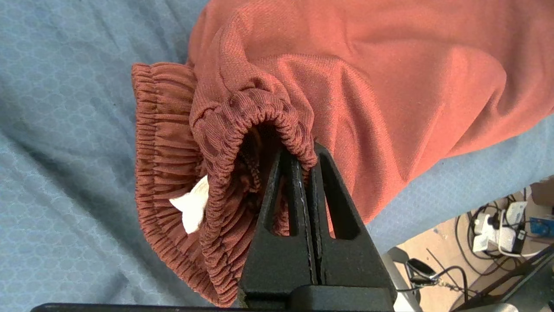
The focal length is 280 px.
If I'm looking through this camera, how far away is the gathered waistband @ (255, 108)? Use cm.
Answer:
approximately 9.5 cm
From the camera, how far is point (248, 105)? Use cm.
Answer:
approximately 9.5 cm
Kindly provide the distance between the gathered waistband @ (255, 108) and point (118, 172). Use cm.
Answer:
approximately 12.1 cm
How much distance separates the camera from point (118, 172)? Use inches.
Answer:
approximately 6.7 in
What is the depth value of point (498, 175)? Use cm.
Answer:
approximately 31.1 cm
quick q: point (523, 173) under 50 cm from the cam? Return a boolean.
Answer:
true
